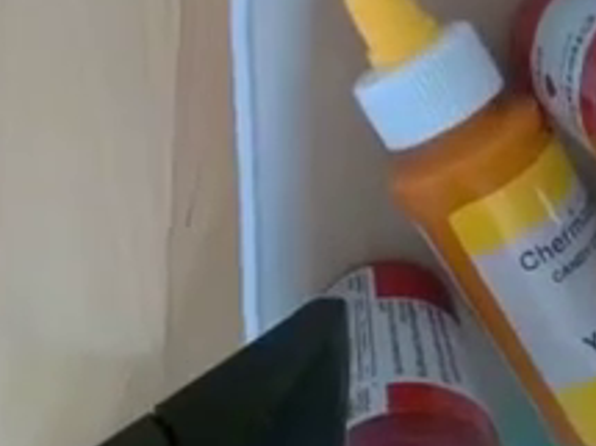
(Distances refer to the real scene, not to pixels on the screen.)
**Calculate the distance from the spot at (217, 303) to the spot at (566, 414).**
Just about 3.3 inches.

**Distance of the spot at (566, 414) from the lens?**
Approximately 7.4 inches.

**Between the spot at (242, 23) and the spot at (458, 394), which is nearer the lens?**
The spot at (458, 394) is in front.

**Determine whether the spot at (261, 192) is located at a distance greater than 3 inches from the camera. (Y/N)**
Y

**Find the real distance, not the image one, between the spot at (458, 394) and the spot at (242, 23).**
roughly 3.5 inches

